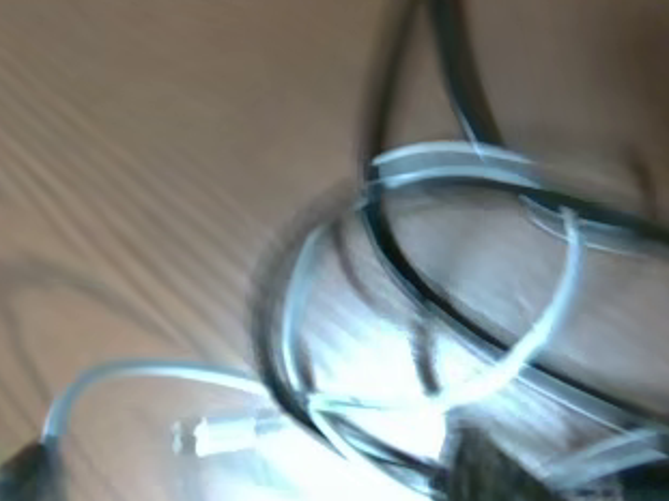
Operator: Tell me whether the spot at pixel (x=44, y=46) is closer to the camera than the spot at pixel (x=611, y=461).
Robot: Nope
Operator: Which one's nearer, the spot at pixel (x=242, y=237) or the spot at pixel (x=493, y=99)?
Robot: That's the spot at pixel (x=493, y=99).
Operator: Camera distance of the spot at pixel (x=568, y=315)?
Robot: About 18.5 cm.
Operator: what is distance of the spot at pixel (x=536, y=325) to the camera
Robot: I'd say 18.9 cm.
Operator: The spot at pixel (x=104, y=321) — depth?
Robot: Estimated at 25.7 cm.
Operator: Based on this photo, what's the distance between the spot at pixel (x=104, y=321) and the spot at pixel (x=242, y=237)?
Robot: That's roughly 7.3 cm.
